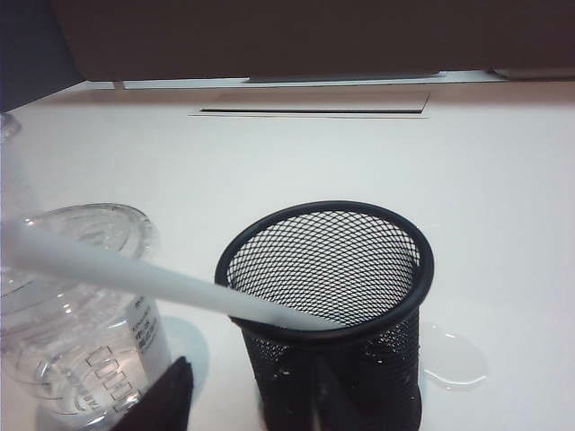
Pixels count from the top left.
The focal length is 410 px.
* **lateral correction for the cup seen at (346, 262):** right
